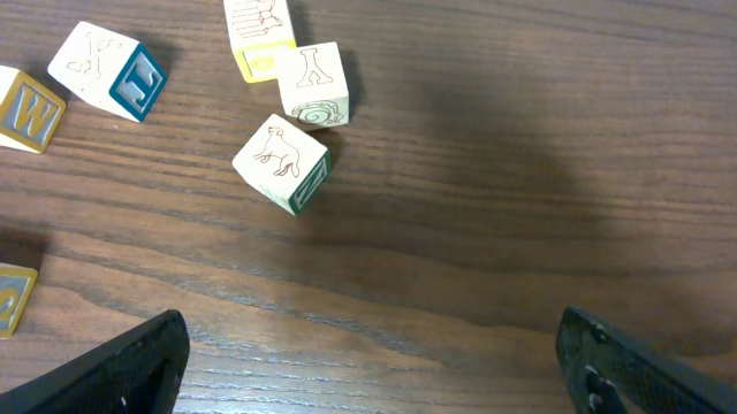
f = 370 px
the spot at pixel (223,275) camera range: 17 centimeters
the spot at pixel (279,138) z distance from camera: 16 centimeters
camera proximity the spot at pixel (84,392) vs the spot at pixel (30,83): The spot at pixel (84,392)
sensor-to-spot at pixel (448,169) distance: 19 centimeters
